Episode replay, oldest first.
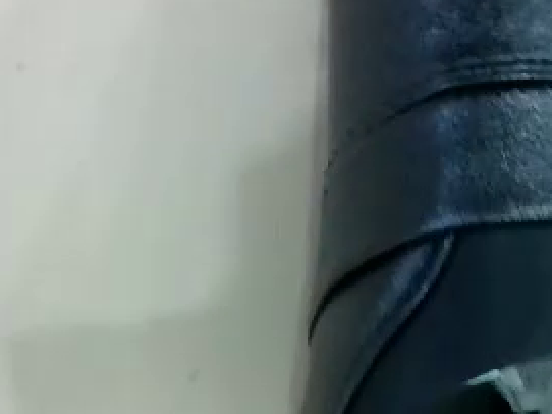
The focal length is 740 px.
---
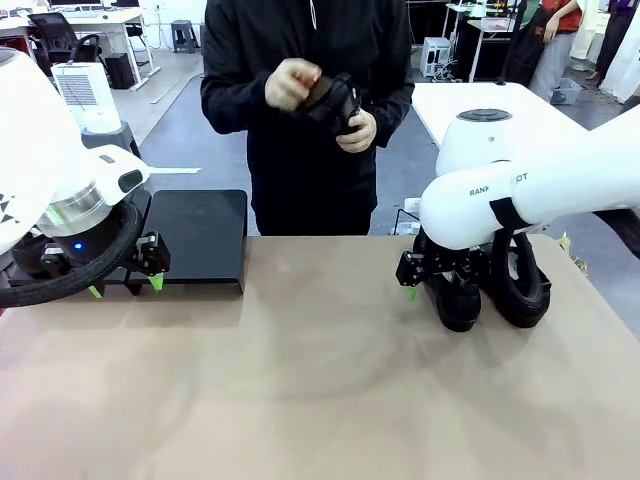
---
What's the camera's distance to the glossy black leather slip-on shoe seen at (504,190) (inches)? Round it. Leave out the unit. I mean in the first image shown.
4
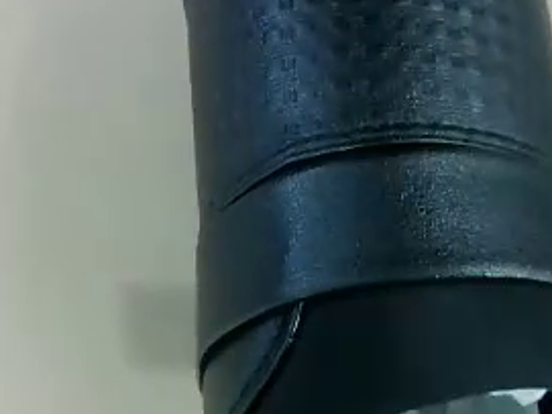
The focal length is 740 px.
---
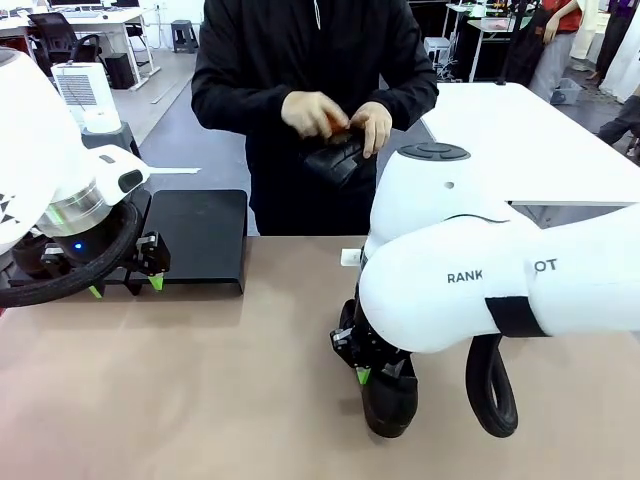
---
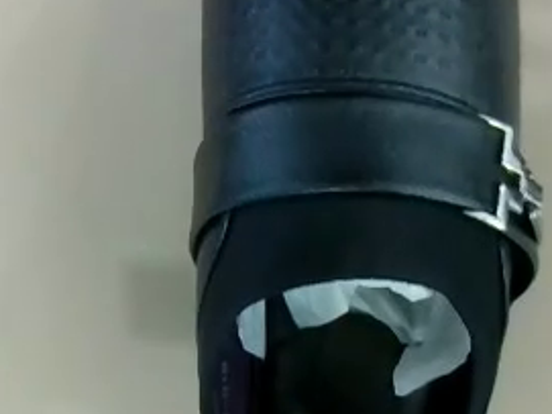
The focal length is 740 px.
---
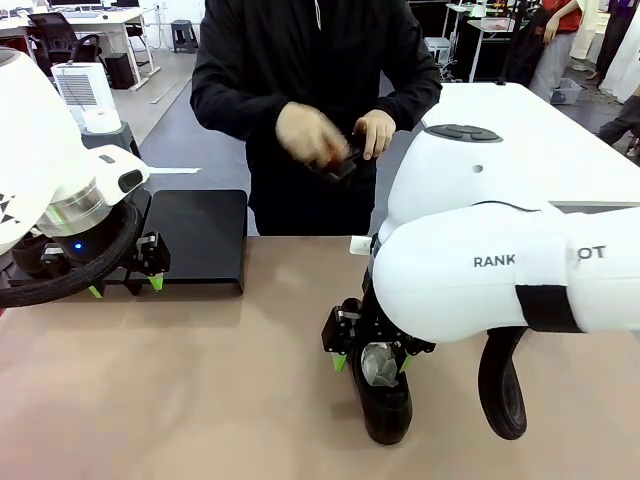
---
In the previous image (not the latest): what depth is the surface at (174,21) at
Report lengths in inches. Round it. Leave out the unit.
9
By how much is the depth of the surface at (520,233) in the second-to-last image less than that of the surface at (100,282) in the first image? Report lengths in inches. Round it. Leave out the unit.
1
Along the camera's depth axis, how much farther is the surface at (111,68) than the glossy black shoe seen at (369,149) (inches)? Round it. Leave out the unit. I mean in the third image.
4
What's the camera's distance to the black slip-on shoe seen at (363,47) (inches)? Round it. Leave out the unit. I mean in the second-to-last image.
6
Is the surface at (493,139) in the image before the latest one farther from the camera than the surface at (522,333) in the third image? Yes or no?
Yes.
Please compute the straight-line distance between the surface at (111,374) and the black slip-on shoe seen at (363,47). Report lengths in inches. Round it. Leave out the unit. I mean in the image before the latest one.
6
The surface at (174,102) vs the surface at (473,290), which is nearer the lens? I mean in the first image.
surface at (473,290)
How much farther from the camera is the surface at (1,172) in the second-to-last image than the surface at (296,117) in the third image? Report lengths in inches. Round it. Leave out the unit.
5
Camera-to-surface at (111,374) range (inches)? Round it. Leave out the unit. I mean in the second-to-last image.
10
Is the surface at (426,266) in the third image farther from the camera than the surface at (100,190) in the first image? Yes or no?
No.
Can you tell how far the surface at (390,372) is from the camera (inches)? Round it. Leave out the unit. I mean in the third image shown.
4
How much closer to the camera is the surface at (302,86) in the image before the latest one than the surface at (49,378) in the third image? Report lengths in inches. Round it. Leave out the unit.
3
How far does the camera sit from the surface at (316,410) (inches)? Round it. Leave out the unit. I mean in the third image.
4
